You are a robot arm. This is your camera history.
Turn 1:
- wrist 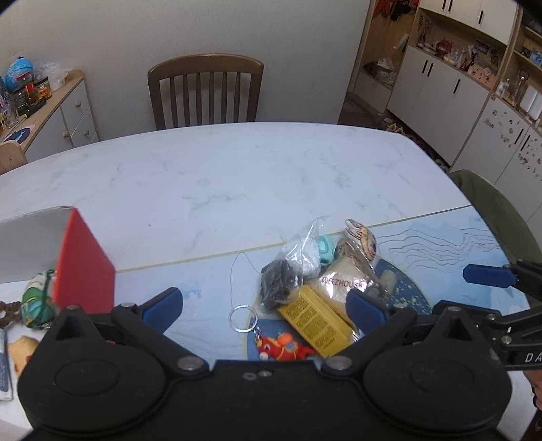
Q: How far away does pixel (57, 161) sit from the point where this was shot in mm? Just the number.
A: 368
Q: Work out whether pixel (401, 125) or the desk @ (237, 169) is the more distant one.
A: pixel (401, 125)
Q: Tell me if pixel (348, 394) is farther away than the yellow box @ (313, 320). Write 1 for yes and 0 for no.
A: 0
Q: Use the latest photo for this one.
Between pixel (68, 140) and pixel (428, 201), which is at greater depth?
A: pixel (68, 140)
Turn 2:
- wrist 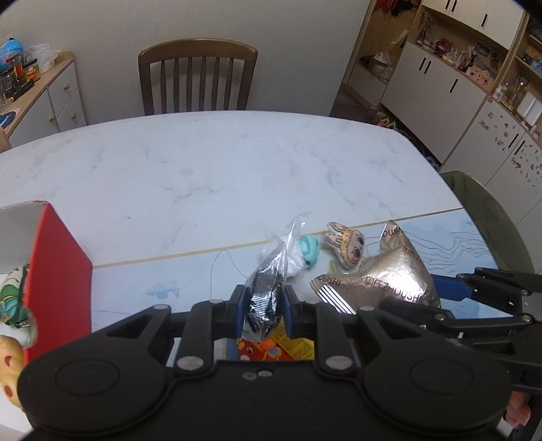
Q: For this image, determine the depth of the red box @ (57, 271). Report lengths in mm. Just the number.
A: 154
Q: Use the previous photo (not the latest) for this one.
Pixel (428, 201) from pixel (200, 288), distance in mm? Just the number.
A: 430
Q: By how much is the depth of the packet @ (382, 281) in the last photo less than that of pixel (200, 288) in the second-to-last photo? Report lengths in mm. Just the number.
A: 102
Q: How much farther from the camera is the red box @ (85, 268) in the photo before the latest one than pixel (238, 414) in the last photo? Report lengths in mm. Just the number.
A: 137
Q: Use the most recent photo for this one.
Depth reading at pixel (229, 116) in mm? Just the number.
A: 440
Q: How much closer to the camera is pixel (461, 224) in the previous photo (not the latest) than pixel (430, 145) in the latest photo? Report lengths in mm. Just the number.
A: 1390
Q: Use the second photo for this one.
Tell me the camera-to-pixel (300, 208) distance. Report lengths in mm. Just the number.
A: 339
